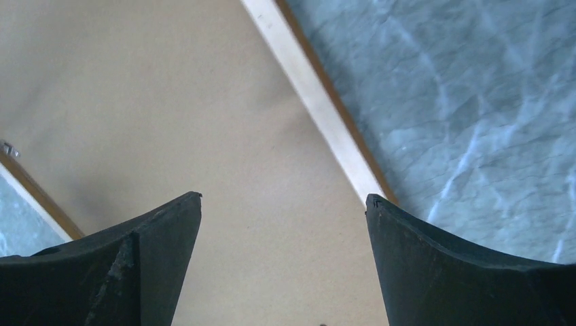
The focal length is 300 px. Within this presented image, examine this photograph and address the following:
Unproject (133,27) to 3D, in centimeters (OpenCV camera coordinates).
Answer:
(-11.1, -9.3, 20.3)

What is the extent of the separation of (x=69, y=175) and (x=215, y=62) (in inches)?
8.64

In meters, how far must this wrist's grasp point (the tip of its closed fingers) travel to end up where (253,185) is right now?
0.09

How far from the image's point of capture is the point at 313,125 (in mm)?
197

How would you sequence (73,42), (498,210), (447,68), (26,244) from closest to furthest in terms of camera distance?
1. (447,68)
2. (498,210)
3. (73,42)
4. (26,244)

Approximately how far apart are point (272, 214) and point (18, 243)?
0.40 m

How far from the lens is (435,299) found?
3.00 inches

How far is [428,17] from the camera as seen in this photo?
5.95 inches

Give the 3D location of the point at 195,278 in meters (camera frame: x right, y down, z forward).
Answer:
(-0.104, 0.125, 0.312)

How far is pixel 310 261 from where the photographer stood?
0.25 m

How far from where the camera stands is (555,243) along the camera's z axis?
0.18m

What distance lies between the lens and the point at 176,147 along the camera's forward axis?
0.24 metres

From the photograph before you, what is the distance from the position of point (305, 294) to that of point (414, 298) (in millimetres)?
201

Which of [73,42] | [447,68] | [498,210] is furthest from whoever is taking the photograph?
[73,42]

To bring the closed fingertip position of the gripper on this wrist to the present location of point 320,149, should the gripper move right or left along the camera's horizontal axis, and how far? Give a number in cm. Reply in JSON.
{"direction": "right", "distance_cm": 2.4}

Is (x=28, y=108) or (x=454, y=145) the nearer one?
(x=454, y=145)

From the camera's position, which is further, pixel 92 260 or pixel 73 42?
pixel 73 42

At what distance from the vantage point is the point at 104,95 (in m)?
0.24

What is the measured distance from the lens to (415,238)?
8.9cm

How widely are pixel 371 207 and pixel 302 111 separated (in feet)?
0.27

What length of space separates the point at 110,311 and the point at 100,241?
1.9 cm

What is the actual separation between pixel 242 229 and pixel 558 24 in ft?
0.80

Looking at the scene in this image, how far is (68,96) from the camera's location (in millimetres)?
250

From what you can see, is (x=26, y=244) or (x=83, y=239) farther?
(x=26, y=244)

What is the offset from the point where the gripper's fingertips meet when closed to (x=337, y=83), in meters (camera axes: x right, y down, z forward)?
(0.033, -0.066, 0.030)

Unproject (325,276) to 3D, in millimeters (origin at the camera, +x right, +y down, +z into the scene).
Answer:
(27, 99, 254)

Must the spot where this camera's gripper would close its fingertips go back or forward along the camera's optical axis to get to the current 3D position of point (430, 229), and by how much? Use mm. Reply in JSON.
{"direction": "back", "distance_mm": 53}
